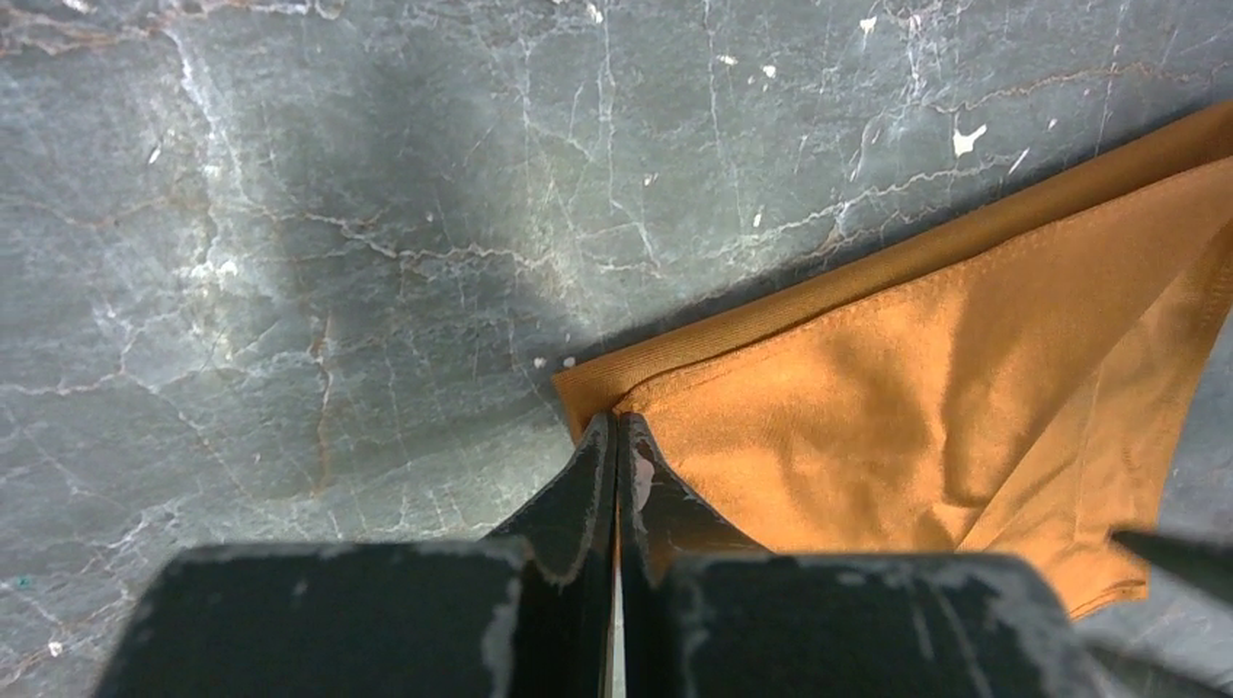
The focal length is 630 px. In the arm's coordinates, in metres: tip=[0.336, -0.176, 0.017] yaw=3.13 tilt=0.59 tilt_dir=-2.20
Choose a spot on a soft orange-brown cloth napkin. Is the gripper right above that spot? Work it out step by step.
Soft orange-brown cloth napkin: pixel (931, 403)
Where the gripper would land: (607, 415)
Error right in the image ≈ 0.106 m
Error up in the image ≈ -0.016 m
Image right, in the arm's axes = (cos(yaw), sin(yaw)) = (cos(3.13), sin(3.13)) = (-1.000, 0.012)
Image up, in the arm's axes = (-sin(yaw), cos(yaw)) = (-0.012, -1.000)
Move = error right × image right + error up × image up = 0.106 × (-1.000, 0.012) + (-0.016) × (-0.012, -1.000) = (-0.106, 0.017) m
Target = tip + move = (0.336, -0.176) + (-0.106, 0.017) = (0.230, -0.159) m
Distance to move = √((-0.106)² + 0.017²) = 0.107 m
Lined up (within 0.02 m)? 0.107 ≥ 0.02, so no
